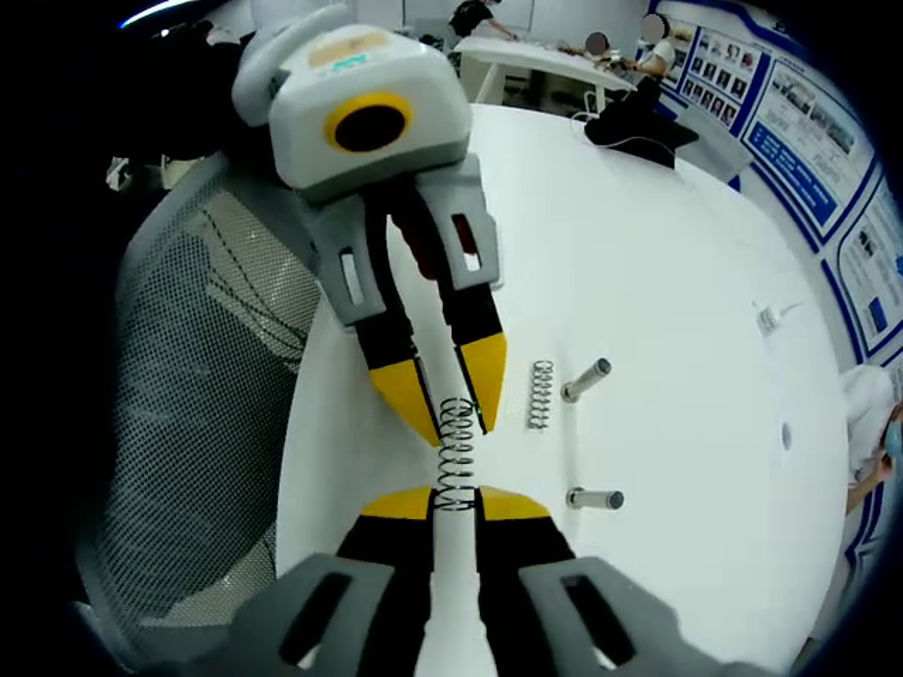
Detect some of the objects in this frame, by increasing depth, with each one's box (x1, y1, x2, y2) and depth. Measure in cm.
1. silver metal bolt: [566, 487, 624, 511], 17.5 cm
2. silver metal bolt: [562, 358, 611, 403], 20.9 cm

